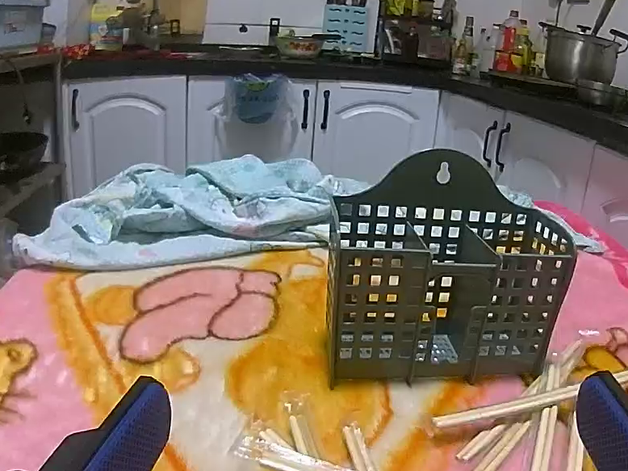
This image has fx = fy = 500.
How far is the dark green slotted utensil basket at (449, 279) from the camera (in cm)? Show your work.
Physical size: about 17.6 cm
Edges: (446, 151), (454, 377)
Size in the image = sqrt((454 - 446)^2 + (377 - 151)^2) = 226 px
Distance from the camera = focal length * physical size / size in the image = 500 * 17.6 / 226 = 38.9 cm
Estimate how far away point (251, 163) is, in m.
0.705
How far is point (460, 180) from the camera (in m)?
0.387
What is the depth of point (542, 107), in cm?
101.5
